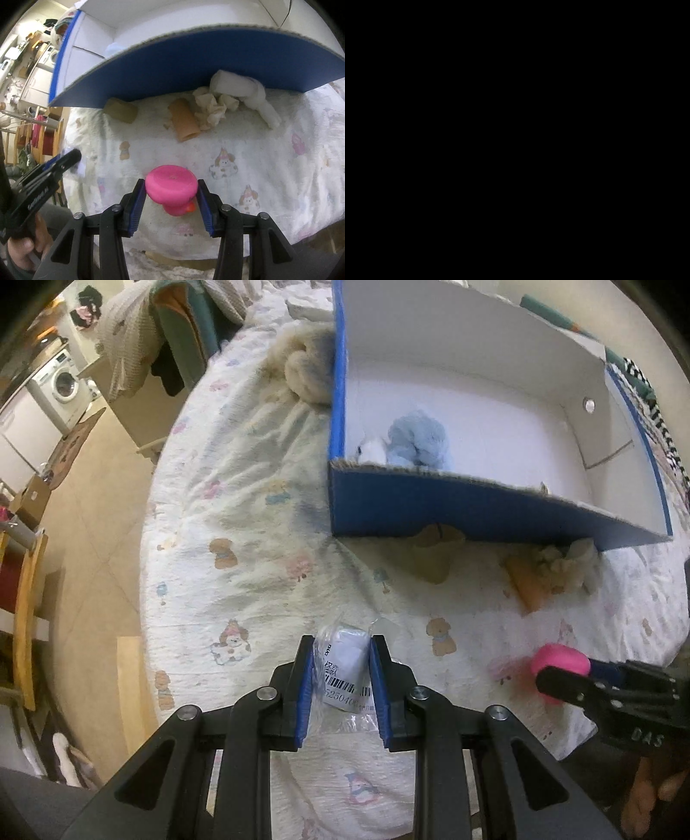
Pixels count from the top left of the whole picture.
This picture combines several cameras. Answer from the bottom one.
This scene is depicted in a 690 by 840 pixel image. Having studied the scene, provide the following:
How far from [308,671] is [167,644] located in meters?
0.127

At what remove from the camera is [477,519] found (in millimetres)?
142

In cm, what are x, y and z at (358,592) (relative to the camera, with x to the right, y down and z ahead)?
(1.1, 1.4, 18.2)

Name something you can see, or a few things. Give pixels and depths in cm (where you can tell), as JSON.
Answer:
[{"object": "clear plastic packet", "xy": [344, 673]}, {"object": "blue cardboard box", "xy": [474, 508], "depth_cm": 12.2}, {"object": "light blue plush", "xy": [416, 439], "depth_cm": 17.2}]

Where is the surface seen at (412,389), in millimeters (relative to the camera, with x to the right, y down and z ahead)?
(74, -193, 224)

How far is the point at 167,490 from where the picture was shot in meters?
0.217

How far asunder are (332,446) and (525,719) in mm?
224

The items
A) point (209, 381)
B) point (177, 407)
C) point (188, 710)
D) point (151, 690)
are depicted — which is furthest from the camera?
point (177, 407)

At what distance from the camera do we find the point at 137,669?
0.480 metres

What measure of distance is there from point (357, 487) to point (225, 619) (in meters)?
0.130

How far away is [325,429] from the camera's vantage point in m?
0.232

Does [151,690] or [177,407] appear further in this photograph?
[177,407]

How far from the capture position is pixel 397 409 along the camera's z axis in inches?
8.71

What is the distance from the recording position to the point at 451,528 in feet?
0.525

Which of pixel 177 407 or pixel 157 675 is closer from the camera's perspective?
pixel 157 675

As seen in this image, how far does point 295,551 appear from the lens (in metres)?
0.191

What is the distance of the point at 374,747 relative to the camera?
0.467 ft

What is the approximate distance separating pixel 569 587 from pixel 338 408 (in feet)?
0.728
